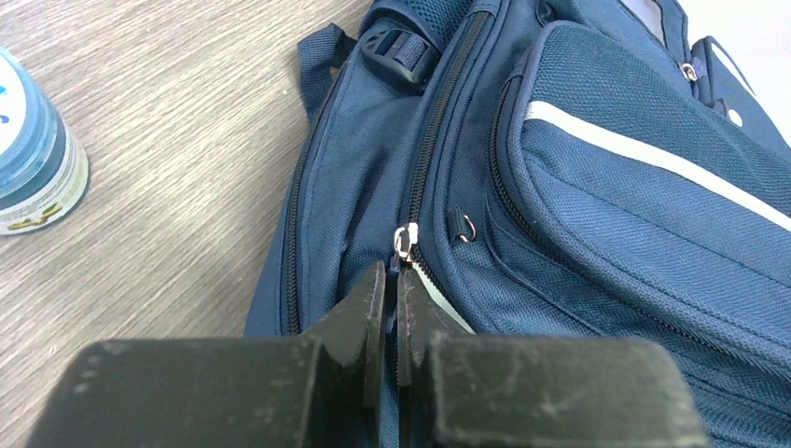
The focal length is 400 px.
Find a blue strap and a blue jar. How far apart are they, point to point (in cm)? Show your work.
Blue strap: pixel (325, 47), depth ≈ 26.2 cm
Blue jar: pixel (42, 153), depth ≈ 15.4 cm
Gap across the image ≈ 12.6 cm
Depth gap = 26.2 − 15.4 = 10.8 cm
Distance = √(gap across the image² + depth gap²) = √(12.6² + 10.8²) = 16.6 cm
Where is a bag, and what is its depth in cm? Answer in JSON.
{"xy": [559, 147], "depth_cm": 14.2}
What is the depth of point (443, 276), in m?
0.129
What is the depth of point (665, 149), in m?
0.156
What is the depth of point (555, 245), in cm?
12.6
